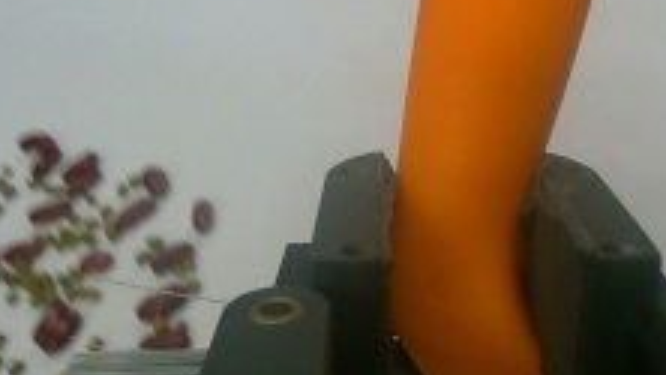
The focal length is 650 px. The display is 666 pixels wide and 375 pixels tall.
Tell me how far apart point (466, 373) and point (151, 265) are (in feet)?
0.524

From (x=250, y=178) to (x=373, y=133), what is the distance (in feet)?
0.158

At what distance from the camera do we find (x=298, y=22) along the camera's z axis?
30.7 cm

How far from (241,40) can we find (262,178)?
0.094m

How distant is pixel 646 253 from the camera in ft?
0.231

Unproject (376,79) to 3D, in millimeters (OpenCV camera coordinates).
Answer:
(18, -43, 263)

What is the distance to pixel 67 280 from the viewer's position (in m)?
0.238

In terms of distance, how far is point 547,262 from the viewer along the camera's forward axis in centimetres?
8.6

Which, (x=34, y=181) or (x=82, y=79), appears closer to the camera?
(x=34, y=181)

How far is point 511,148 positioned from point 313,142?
0.543 ft

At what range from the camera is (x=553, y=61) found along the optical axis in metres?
0.083

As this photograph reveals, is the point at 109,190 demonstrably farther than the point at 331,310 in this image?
Yes

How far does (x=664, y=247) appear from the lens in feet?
0.573

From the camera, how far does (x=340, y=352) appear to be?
0.253ft

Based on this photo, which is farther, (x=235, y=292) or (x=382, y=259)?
(x=235, y=292)

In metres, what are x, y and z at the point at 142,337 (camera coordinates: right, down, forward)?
(-0.059, 0.048, 0.211)

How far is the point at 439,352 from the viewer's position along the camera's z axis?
0.312ft

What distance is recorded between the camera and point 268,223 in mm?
228

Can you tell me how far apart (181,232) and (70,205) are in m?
0.057

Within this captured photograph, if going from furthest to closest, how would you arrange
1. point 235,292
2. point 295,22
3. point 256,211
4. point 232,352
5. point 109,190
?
1. point 295,22
2. point 109,190
3. point 256,211
4. point 235,292
5. point 232,352

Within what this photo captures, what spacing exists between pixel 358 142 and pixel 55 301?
0.118 metres

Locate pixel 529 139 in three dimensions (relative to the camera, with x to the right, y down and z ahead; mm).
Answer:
(27, -7, 86)

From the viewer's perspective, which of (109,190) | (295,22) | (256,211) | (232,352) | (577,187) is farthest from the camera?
(295,22)
